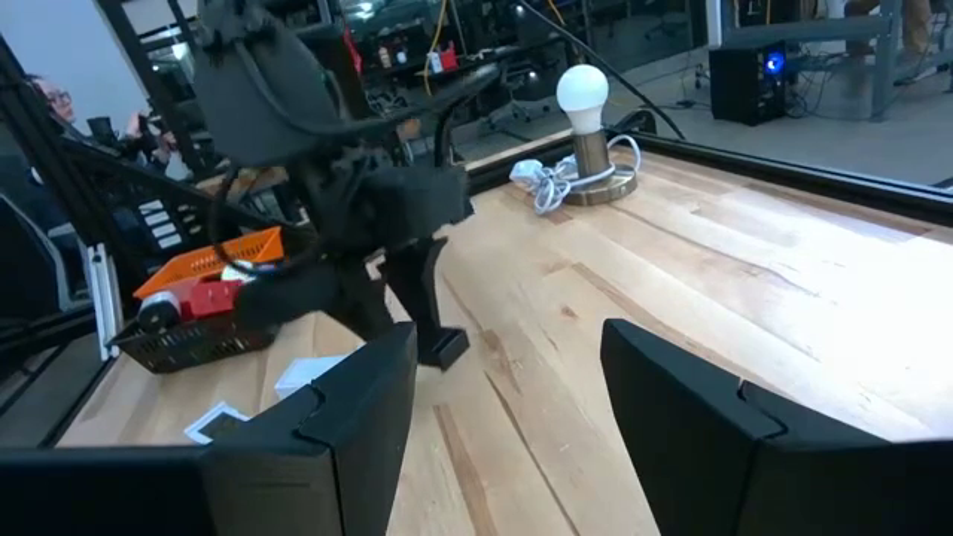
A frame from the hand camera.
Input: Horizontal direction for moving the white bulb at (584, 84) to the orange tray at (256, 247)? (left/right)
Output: Left.
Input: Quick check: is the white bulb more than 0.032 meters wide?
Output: Yes.
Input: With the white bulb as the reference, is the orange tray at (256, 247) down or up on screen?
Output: Down.
